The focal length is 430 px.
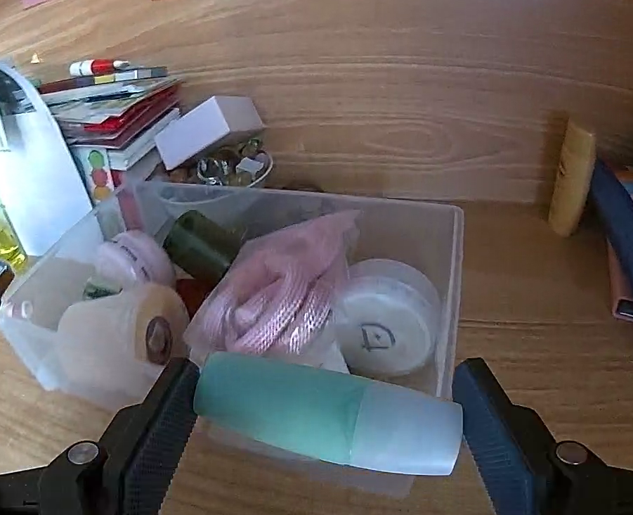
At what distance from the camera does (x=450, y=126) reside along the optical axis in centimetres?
35.7

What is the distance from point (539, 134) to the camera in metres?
0.339

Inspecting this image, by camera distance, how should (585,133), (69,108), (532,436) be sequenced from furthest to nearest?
(69,108) → (585,133) → (532,436)

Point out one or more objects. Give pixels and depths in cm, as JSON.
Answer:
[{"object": "wooden desk", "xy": [577, 388], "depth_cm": 22.2}, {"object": "teal squeeze bottle", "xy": [324, 412], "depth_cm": 10.0}]

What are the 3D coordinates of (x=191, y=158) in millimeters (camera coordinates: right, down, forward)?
(-105, -82, 346)

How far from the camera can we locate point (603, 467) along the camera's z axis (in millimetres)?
62

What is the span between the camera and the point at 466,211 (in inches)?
15.08

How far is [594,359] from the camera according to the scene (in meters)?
0.236

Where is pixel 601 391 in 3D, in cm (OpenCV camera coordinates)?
(17.5, 8.3, 21.6)

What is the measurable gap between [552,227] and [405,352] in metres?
0.219

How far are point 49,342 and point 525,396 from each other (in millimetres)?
271

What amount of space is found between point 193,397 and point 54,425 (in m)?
0.201

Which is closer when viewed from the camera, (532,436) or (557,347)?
(532,436)

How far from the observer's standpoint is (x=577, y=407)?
212mm

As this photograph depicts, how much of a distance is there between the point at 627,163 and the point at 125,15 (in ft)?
1.643

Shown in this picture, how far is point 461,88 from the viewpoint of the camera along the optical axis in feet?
1.097

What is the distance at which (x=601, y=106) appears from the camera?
1.001ft
